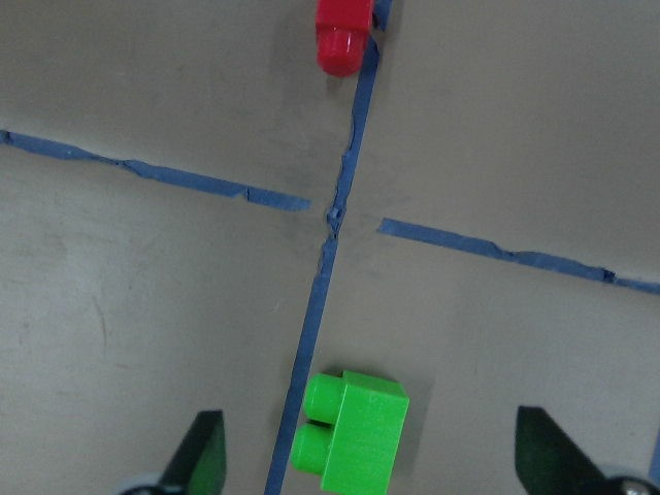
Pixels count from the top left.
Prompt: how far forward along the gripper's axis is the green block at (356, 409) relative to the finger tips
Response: The green block at (356, 409): 0.107m.

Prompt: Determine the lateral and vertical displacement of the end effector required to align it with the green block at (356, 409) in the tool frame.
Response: It's 0.001m right and 0.046m down in the gripper's frame.

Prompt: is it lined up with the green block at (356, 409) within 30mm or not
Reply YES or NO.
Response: NO.

